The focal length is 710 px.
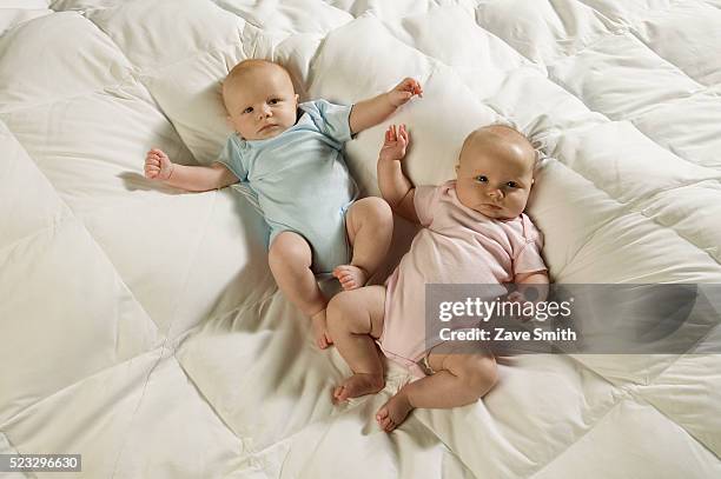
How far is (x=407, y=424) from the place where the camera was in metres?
1.05

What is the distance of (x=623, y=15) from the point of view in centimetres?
152

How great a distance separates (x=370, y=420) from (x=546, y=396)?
0.26 meters

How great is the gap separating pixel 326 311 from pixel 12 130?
633mm

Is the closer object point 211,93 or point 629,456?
point 629,456

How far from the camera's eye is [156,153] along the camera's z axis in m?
1.28

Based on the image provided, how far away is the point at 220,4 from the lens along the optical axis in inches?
60.4

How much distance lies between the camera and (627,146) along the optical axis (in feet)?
3.81

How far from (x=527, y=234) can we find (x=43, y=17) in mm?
1060

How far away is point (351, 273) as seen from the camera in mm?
1182

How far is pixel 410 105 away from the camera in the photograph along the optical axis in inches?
49.9

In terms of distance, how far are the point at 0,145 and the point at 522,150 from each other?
870mm

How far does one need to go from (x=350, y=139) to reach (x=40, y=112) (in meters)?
0.55

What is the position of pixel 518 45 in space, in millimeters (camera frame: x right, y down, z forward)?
(321, -394, 1445)

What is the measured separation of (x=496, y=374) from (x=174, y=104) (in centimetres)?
79

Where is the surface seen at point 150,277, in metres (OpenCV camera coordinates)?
(-0.34, 0.06, 1.16)

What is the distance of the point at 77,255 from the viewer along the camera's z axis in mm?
1130

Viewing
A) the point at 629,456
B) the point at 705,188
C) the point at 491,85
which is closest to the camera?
the point at 629,456

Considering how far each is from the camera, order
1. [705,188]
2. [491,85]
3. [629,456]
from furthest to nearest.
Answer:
[491,85] → [705,188] → [629,456]

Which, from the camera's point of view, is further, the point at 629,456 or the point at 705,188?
the point at 705,188

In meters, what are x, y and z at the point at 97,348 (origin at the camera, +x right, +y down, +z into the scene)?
(-0.40, 0.17, 1.09)

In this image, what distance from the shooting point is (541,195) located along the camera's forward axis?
1.14m
